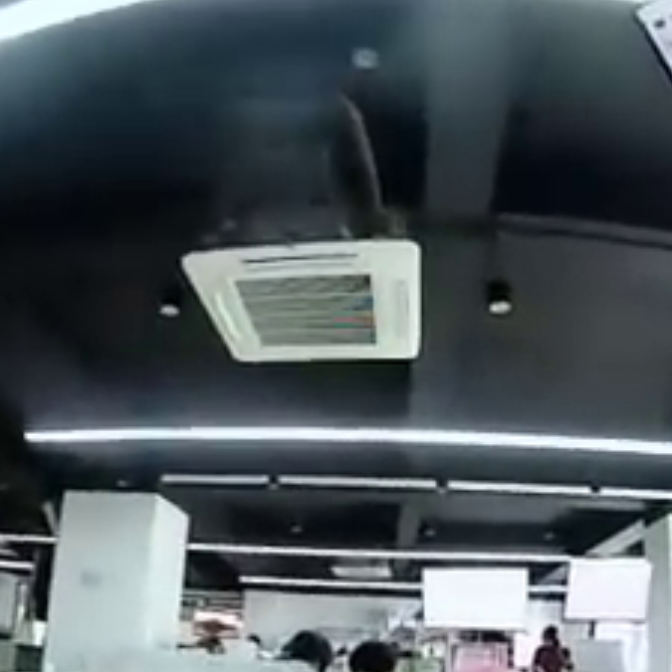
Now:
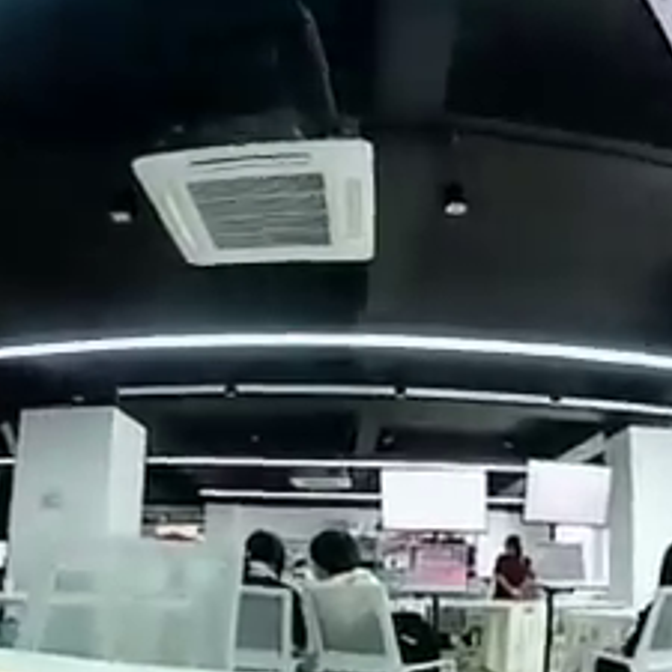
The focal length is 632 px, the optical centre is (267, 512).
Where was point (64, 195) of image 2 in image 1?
[112, 286]
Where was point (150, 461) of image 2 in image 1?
[191, 547]
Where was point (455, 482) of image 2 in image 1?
[497, 579]
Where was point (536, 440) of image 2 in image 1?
[576, 529]
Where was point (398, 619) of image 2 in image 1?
out of view
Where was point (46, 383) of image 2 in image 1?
[90, 469]
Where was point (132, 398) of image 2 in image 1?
[176, 486]
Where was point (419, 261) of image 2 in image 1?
[463, 357]
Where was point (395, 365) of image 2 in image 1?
[437, 460]
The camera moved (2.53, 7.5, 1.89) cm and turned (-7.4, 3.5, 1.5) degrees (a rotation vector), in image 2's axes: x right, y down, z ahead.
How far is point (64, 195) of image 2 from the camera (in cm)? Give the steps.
Same point in image 1: (112, 286)
Lens distortion: too large to triangulate
Depth: about 263.9 cm
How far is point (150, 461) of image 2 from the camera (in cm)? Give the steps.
Same point in image 1: (191, 547)
Lens distortion: small
Without the rotation = (191, 547) rotated by (7.4, -3.5, -1.5) degrees = (151, 468)
Parallax in y = 468 - 461 = 7 px, too small to triangulate
Depth: about 543.8 cm
